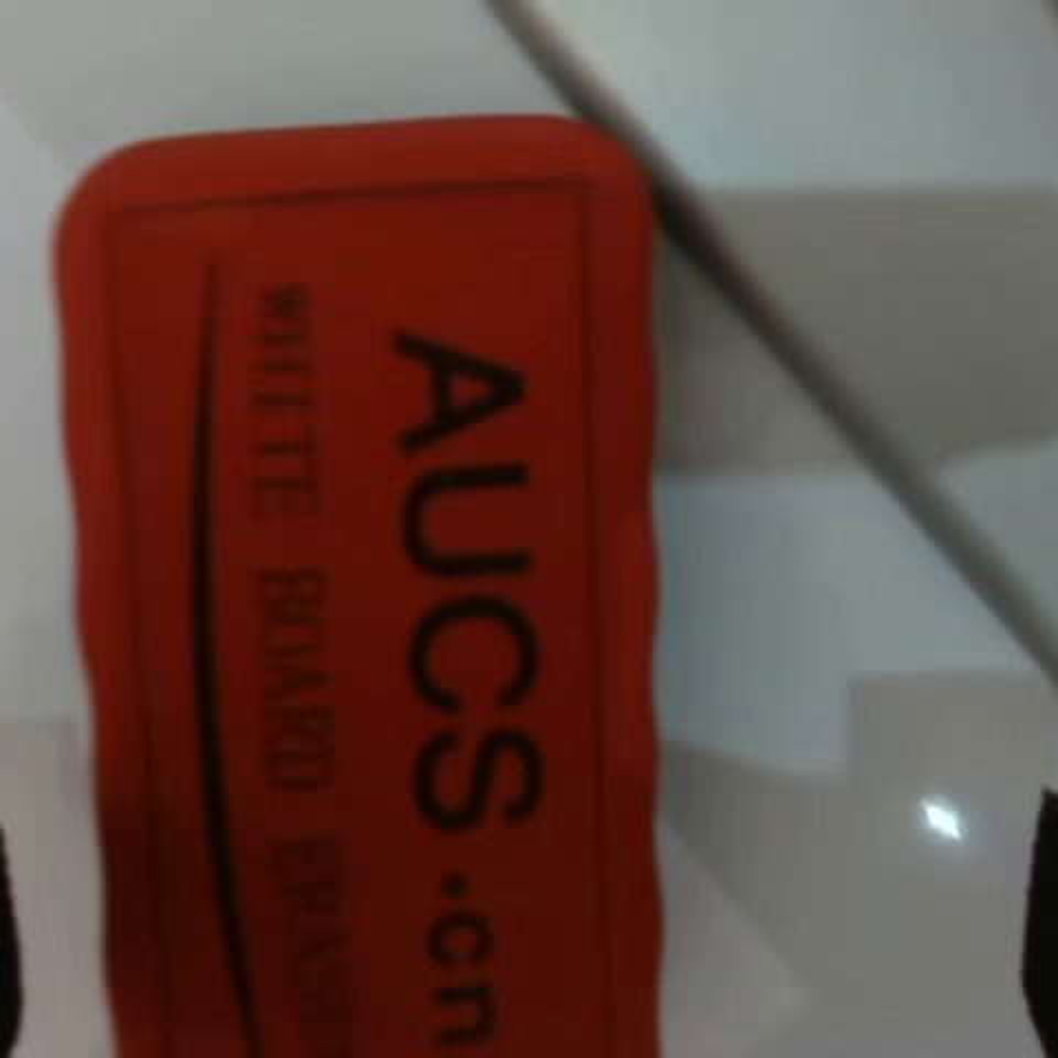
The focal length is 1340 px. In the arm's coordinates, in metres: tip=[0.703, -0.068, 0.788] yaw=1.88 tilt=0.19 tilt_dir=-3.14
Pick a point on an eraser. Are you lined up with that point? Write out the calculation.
Eraser: at (366, 571)
Going straight down, the gripper lands at: (490, 785)
Gap right in the picture ≈ -0.012 m
Gap up in the picture ≈ 0.022 m
Picture right, in the arm's axes = (cos(yaw), sin(yaw)) = (cos(1.88), sin(1.88)) = (-0.304, 0.953)
Picture up, in the arm's axes = (-sin(yaw), cos(yaw)) = (-0.953, -0.304)
Move = gap right × picture right + gap up × picture up = -0.012 × (-0.304, 0.953) + 0.022 × (-0.953, -0.304) = (-0.017, -0.018) m
New position = tip + move = (0.703, -0.068) + (-0.017, -0.018) = (0.686, -0.086) m
Distance to move = √((-0.017)² + (-0.018)²) = 0.025 m
Lined up (within 0.02 m)? 0.025 ≥ 0.02, so no
